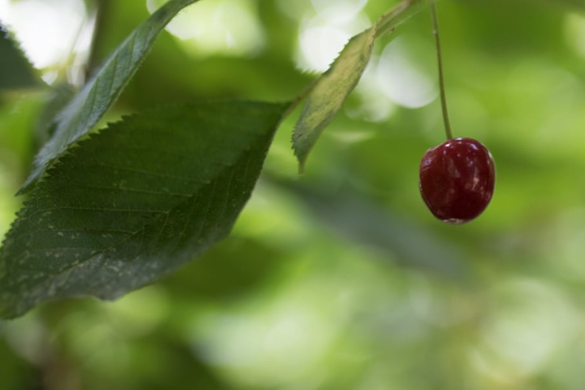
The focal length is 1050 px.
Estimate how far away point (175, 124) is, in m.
0.251
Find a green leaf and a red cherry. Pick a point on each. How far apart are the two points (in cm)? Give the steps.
Green leaf: pixel (134, 204), depth ~ 23.9 cm
Red cherry: pixel (457, 180), depth ~ 25.7 cm
Offset in the image plane ~ 7.5 cm
Depth offset = 25.7 - 23.9 = 1.8 cm
Distance = sqrt(offset in the image plane**2 + depth offset**2) = sqrt(7.5**2 + 1.8**2) = 7.7 cm
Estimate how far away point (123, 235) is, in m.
0.235
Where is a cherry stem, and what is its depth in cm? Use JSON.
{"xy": [438, 57], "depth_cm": 24.8}
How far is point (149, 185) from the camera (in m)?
0.241
